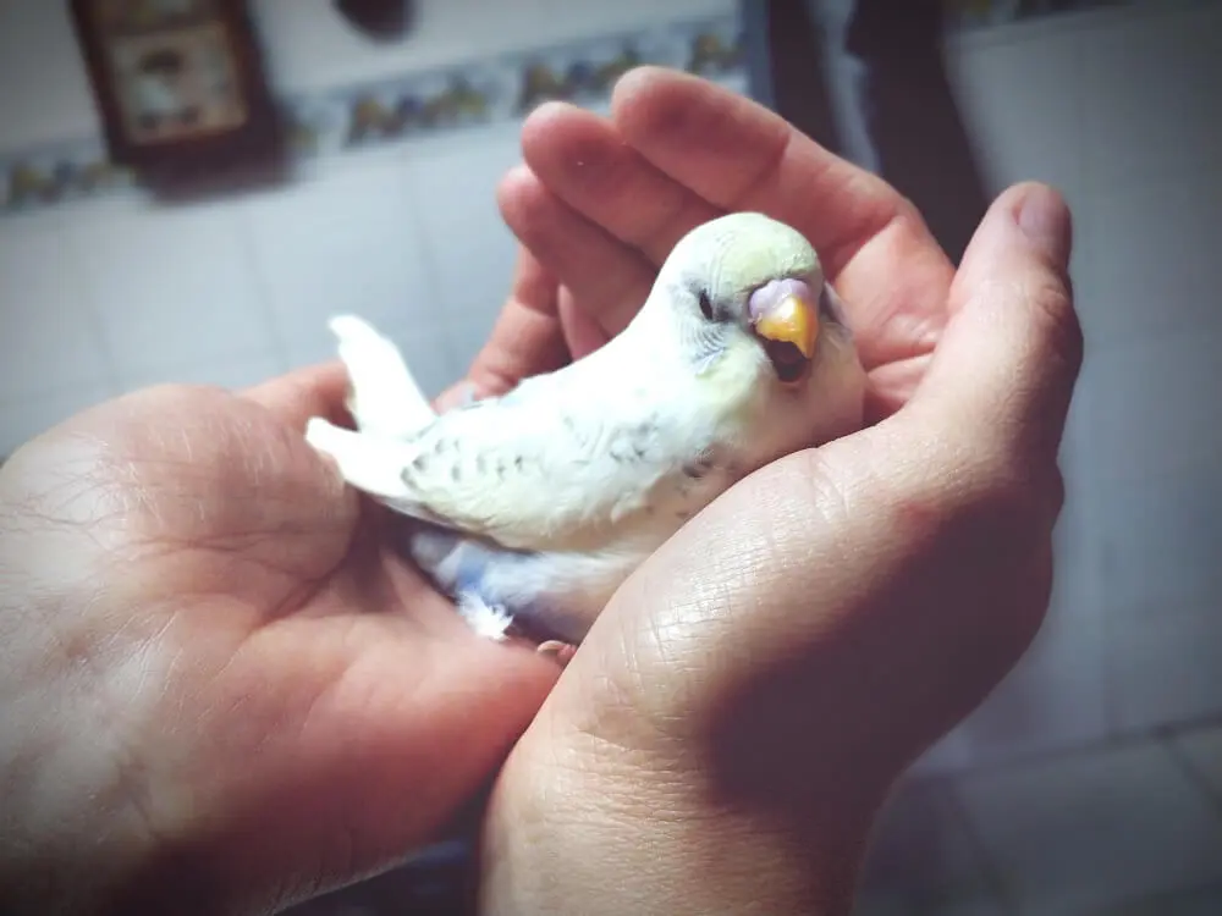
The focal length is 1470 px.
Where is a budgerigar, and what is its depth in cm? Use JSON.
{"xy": [605, 432], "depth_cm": 27.0}
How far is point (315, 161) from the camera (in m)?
0.344
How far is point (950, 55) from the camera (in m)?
0.326
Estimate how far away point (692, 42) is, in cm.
33.5
